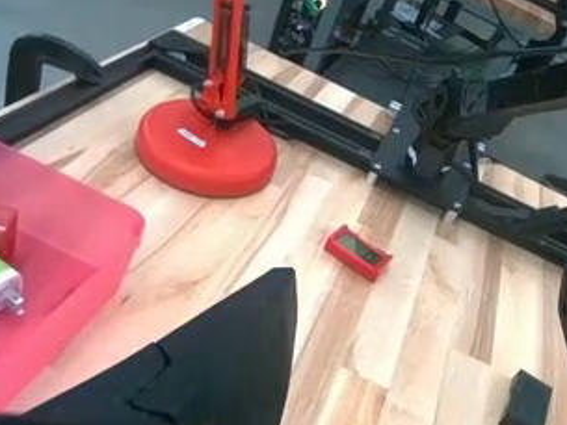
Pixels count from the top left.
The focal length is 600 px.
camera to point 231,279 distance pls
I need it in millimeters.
556 mm
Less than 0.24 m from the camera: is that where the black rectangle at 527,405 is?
no
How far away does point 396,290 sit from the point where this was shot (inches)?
23.8 in
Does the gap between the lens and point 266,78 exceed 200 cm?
no
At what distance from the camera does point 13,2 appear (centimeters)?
269.4 cm
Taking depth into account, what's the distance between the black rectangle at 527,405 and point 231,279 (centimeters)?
28.6 cm
